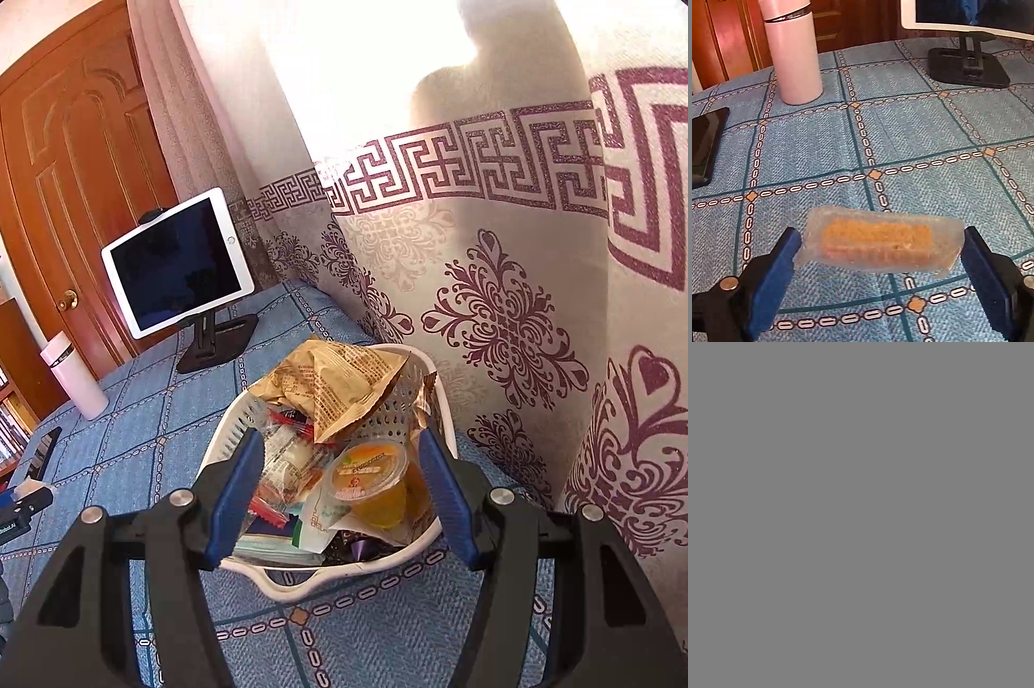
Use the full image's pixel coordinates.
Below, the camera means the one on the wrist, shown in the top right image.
Edge to edge, how wide is the wrapped wafer snack at (x=881, y=244)?
=> 2.6 centimetres
Estimate the camera's range to the wrapped wafer snack at (x=881, y=244).
=> 10.2 centimetres
